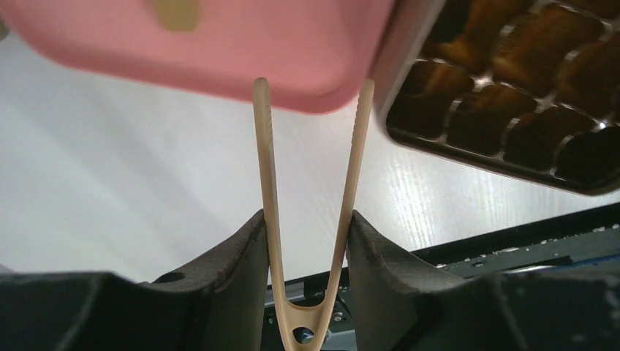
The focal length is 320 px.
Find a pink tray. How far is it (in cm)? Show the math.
Location: (302, 43)
Endpoints: (47, 56), (373, 56)
Apparent size = 373 − 47 = 326 px
Real size ≈ 20.6 cm
Depth = focal length × real size / apparent size = 320 × 20.6 / 326 = 20.2 cm
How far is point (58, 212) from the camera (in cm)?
31.3
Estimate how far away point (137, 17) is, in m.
0.19
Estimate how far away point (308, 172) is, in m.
0.28
